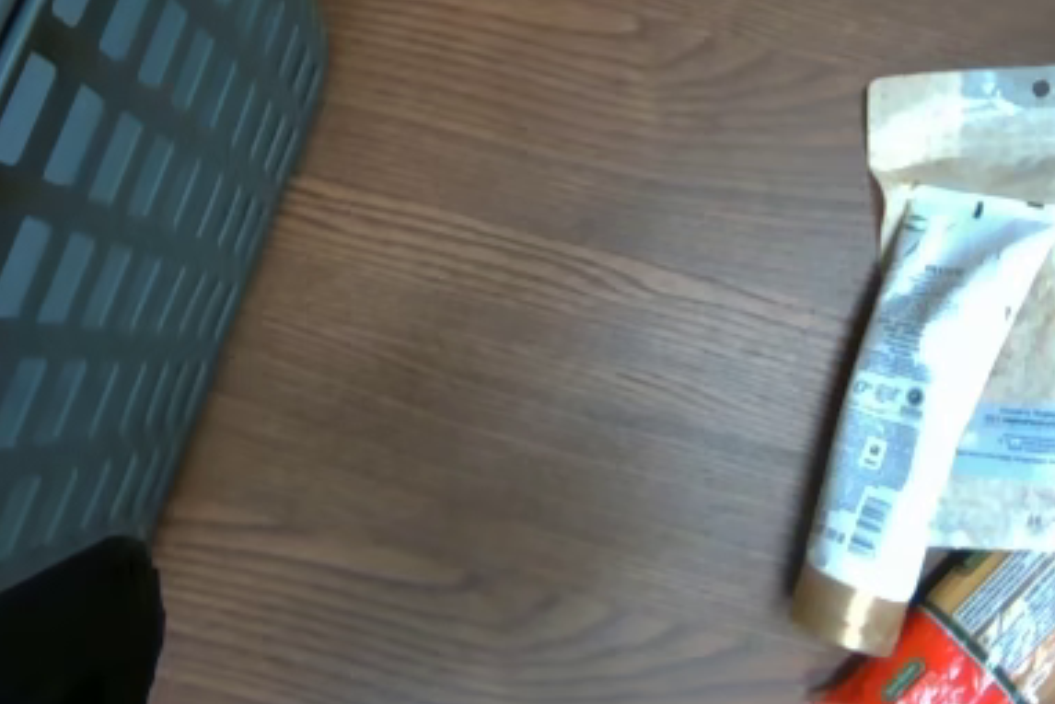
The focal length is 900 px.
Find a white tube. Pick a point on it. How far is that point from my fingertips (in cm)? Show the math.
Where the fingertips would meet: at (611, 591), depth ≈ 9.5 cm
White tube: at (976, 238), depth ≈ 40.9 cm
Forward = object depth − fingertip depth = 40.9 − 9.5 = 31.4 cm
Right of the fingertips ≈ 16.3 cm
Down from the fingertips ≈ -5.0 cm
Total distance = √(forward² + right² + down²) = √(31.4² + 16.3² + (-5.0)²) = 35.7 cm
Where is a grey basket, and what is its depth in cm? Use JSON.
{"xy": [28, 23], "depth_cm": 18.5}
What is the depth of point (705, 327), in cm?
44.1
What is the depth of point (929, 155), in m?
0.44
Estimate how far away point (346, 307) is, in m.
0.44
